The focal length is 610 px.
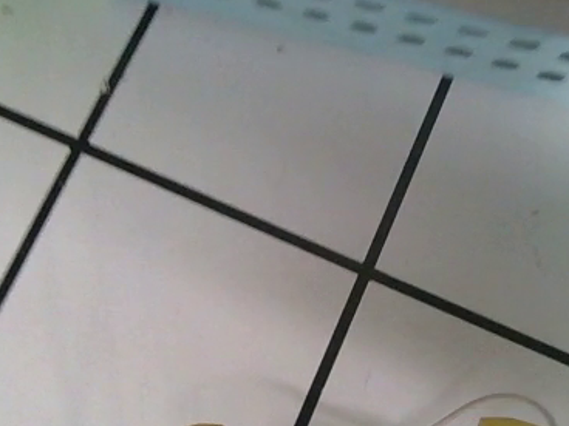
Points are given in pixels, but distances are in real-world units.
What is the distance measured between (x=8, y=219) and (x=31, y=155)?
0.022 meters

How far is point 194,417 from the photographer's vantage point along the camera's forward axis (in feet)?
0.608

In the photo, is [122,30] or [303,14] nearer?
[303,14]

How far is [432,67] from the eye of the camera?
0.199 metres

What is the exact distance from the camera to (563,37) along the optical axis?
0.154 m

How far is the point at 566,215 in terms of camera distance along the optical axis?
0.643 ft

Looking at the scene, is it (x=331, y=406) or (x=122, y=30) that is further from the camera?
(x=122, y=30)

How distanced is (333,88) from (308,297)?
6.9 centimetres

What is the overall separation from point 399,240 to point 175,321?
75mm

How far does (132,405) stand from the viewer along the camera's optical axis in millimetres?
186

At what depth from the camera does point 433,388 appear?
0.186 metres

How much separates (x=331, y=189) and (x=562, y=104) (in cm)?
8.3

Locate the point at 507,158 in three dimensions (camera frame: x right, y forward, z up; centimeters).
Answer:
(7.5, 19.9, 1.8)

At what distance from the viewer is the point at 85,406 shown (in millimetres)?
186

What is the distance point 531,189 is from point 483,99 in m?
0.034

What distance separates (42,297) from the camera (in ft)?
0.630

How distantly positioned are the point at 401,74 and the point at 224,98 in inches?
2.33

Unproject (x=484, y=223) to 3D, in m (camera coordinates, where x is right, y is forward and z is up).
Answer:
(0.066, 0.196, -0.003)

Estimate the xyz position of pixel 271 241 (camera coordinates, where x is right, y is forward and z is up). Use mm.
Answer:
(-4, 195, -9)

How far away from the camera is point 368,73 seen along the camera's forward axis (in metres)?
0.204
